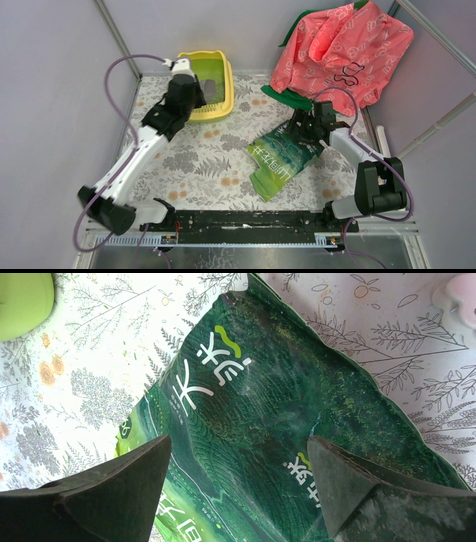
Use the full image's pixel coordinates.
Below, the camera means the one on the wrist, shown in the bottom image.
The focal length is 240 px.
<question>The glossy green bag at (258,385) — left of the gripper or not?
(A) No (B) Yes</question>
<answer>A</answer>
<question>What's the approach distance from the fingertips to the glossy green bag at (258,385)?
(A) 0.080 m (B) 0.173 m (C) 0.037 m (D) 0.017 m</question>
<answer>C</answer>
